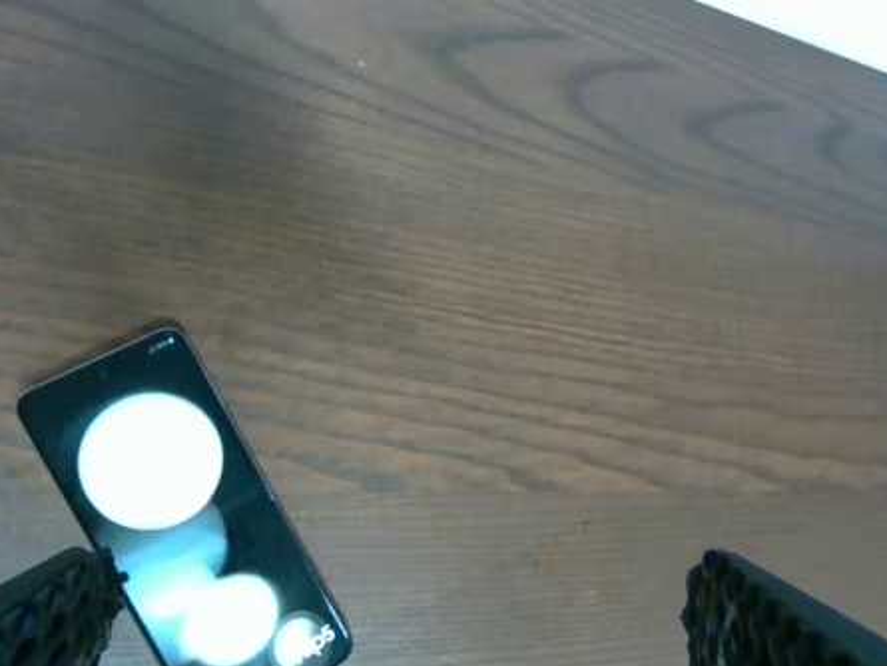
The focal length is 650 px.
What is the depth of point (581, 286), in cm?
37.8
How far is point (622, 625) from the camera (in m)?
0.346
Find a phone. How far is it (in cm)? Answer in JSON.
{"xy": [126, 419], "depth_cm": 26.3}
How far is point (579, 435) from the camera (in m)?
0.357
